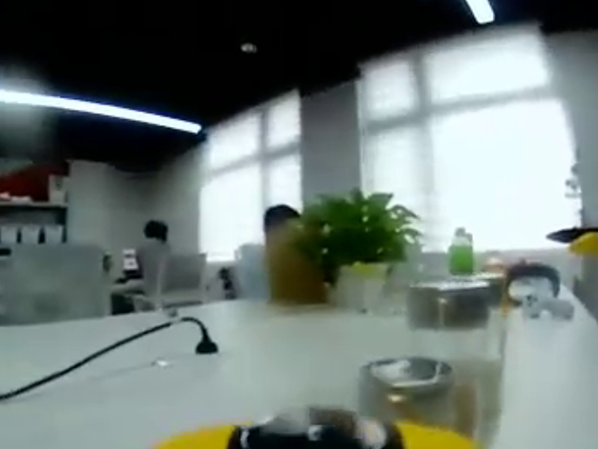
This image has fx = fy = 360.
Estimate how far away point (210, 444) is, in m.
0.093
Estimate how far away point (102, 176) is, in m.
4.561
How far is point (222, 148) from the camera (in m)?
4.149
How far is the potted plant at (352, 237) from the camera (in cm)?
113.6
